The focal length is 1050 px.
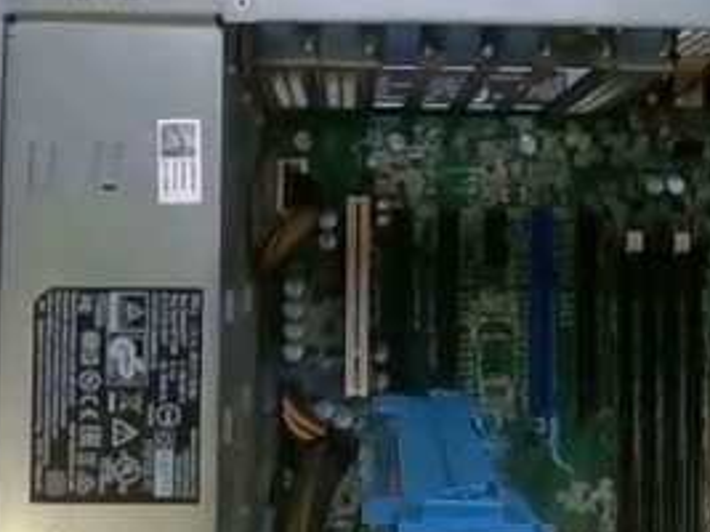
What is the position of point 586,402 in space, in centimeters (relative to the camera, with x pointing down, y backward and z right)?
(6.0, -46.1, 10.2)

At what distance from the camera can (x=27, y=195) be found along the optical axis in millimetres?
315

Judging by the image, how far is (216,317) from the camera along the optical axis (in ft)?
1.041

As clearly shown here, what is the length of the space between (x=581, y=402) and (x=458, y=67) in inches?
6.74

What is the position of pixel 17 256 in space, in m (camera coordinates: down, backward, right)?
(-0.003, -0.315, -0.101)

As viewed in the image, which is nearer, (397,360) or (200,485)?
(200,485)

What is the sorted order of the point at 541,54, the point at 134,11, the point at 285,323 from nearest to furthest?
the point at 134,11 → the point at 541,54 → the point at 285,323

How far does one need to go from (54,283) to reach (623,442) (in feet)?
0.877

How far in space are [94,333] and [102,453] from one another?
1.41 inches

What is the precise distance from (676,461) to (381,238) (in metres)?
0.165

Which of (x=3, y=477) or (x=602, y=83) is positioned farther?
(x=602, y=83)

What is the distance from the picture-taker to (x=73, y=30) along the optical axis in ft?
1.031

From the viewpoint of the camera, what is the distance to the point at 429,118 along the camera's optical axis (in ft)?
1.524

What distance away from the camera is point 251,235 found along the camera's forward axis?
0.397m

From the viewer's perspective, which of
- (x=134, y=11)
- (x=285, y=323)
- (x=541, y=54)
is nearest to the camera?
(x=134, y=11)

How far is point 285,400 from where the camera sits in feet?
1.437

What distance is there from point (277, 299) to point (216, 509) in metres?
0.146

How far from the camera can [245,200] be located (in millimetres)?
380

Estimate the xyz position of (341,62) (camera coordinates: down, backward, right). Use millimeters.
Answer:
(-70, -356, -4)

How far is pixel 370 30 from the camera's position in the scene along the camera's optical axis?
34.1cm

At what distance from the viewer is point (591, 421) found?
0.466 metres

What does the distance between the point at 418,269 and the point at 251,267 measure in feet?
0.316

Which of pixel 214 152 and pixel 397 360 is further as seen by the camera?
pixel 397 360
